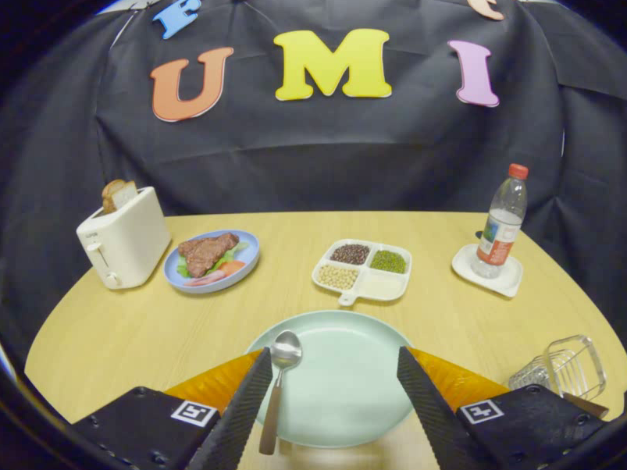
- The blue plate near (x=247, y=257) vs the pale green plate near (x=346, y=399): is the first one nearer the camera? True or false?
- False.
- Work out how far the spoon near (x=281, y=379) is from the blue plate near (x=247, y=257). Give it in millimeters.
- Roughly 278 mm.
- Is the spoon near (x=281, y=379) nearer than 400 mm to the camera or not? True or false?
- True.
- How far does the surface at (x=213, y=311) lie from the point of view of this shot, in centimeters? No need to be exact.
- 36 cm.
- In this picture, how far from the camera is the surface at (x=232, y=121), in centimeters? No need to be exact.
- 69 cm or so.
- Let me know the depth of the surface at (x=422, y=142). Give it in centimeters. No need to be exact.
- Roughly 70 cm.
